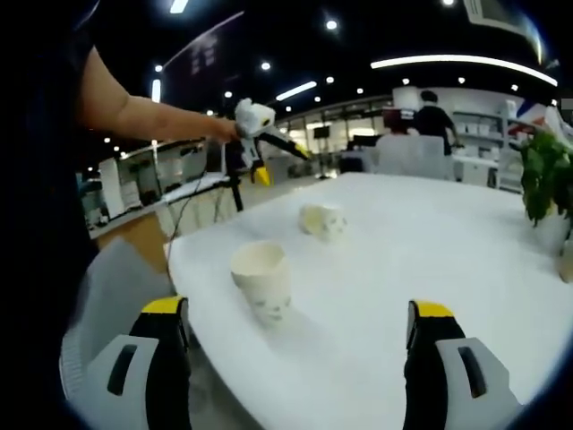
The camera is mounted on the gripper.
Query: So how far away from us is the surface at (x=360, y=113) in this picture? [mm] Reply in plain English.
Result: Depth: 4738 millimeters.
Query: Between the surface at (x=381, y=127) and the surface at (x=360, y=113), what's the distance? [mm] Reply in plain English.
Result: That's roughly 760 millimeters.
Query: Say the depth of the surface at (x=430, y=178). [mm] Reply in plain English.
Result: Roughly 906 millimeters.
Query: Give the depth of the upright cup @ (x=260, y=279) relative to the camera. [mm] Reply in plain English.
Result: About 191 millimeters.
Query: Straight-line distance, the surface at (x=251, y=230) to the upright cup @ (x=260, y=279)? [mm] Reply in plain English.
Result: 391 millimeters or so.
Query: distance camera the surface at (x=410, y=148)
[mm] Reply in plain English.
Result: I'd estimate 959 millimeters.
Query: Q: distance between the surface at (x=200, y=118) and the surface at (x=326, y=358)? [mm] Reply in plain English.
Result: Straight line: 500 millimeters.
